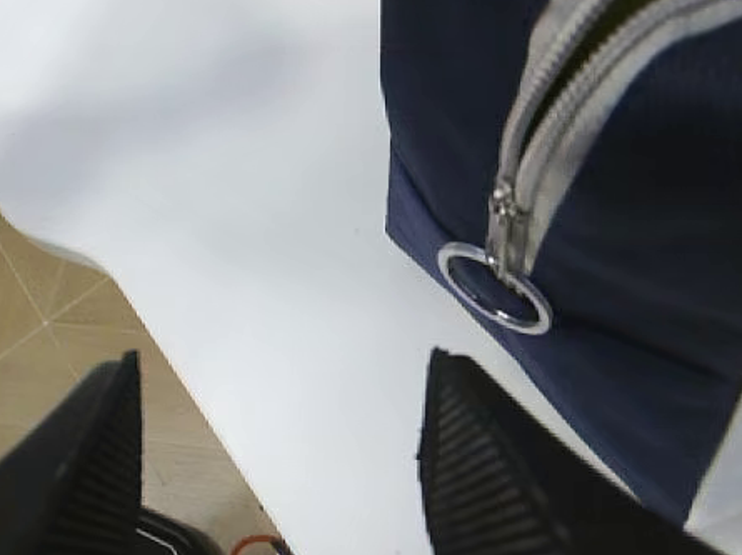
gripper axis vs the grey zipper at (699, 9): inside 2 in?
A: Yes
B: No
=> B
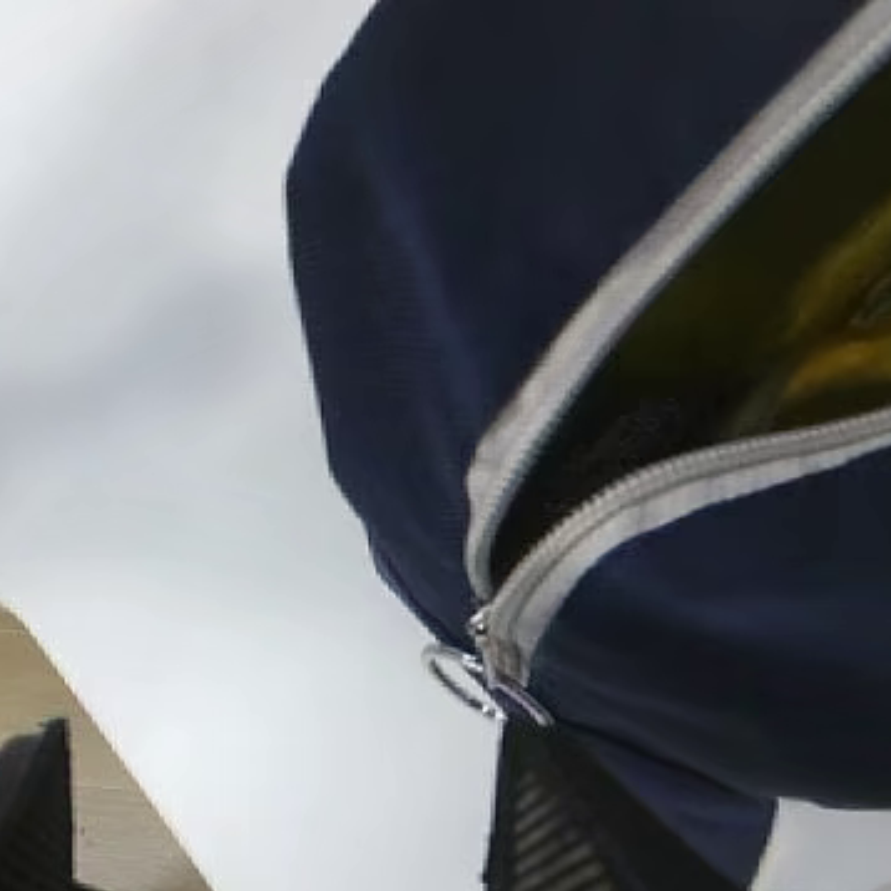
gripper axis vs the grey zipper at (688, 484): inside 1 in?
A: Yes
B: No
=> B
